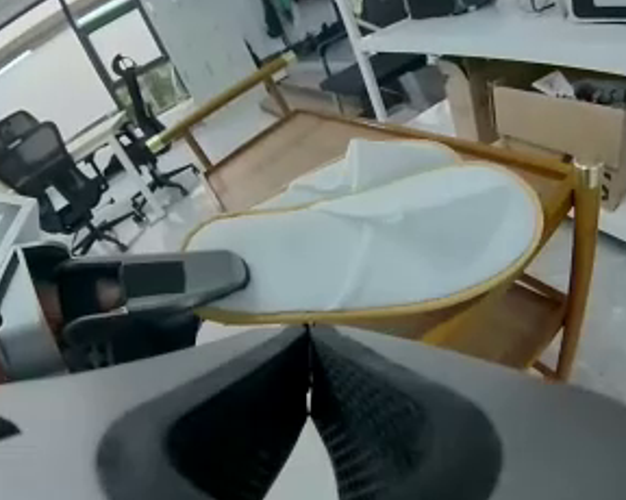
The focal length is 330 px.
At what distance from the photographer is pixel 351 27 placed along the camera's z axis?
1180 millimetres

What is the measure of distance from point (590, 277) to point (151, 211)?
2725 mm

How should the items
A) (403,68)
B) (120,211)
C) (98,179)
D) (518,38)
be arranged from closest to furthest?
1. (518,38)
2. (403,68)
3. (98,179)
4. (120,211)

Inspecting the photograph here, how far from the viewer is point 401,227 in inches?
8.65

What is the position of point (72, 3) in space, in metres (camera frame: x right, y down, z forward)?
(-3.081, -2.894, 2.780)

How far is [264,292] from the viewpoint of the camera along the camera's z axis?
0.693ft

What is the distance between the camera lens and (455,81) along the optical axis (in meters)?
1.004

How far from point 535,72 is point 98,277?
3.858 feet

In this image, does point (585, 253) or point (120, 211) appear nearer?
point (585, 253)

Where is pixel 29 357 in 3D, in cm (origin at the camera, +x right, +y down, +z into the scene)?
(-13.6, 6.0, 13.3)

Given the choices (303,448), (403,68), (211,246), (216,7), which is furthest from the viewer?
(216,7)

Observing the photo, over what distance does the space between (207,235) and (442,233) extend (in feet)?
0.526

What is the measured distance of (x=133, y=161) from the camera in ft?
7.395

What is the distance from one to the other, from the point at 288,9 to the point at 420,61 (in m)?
2.858

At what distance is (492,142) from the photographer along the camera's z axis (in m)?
1.116

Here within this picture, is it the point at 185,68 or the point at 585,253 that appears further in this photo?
the point at 185,68

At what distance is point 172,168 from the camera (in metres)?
2.950

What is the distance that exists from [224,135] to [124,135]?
3.457 feet

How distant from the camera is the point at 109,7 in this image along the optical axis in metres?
2.995

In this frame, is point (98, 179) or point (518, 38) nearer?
point (518, 38)

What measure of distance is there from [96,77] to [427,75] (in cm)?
407.9

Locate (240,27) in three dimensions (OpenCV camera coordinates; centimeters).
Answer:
(-91.7, -268.3, 334.6)

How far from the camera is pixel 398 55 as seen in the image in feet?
4.983
